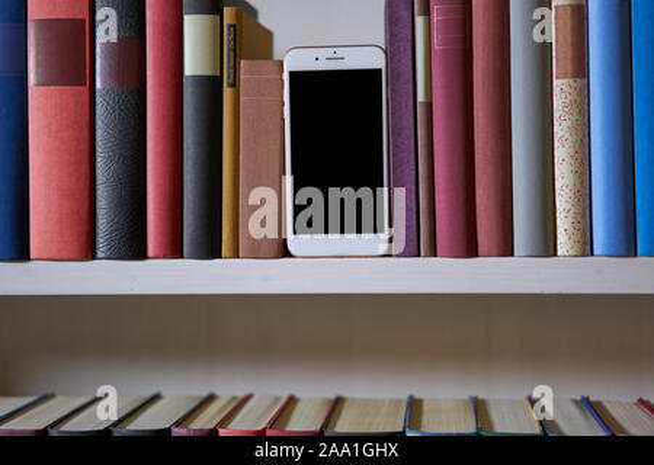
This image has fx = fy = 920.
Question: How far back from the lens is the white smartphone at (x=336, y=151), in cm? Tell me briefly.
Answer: Measured from the camera, the white smartphone at (x=336, y=151) is 70.0 cm away.

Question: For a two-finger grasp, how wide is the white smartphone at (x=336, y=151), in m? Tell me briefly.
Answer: The white smartphone at (x=336, y=151) measures 0.076 m across.

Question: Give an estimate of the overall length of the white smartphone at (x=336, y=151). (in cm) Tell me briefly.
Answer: Measured along its longest side, the white smartphone at (x=336, y=151) is about 15.8 cm.

